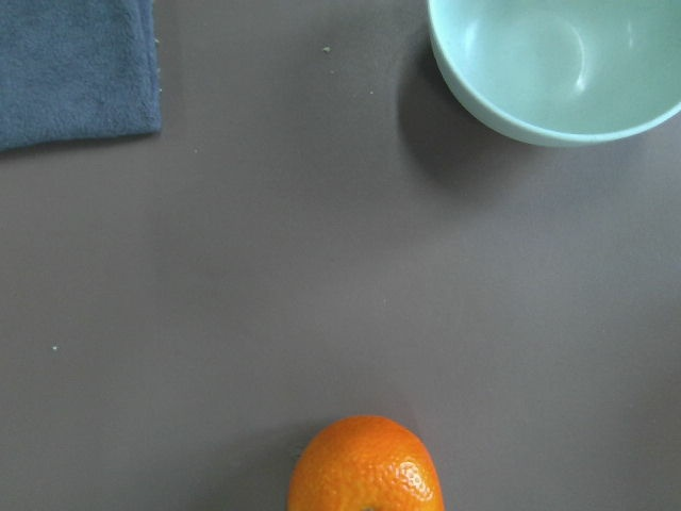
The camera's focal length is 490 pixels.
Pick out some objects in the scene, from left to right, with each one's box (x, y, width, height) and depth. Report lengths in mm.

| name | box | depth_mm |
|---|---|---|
| blue cloth | [0, 0, 161, 150] | 265 |
| orange fruit | [287, 416, 158, 95] | 207 |
| light green bowl | [429, 0, 252, 146] | 266 |

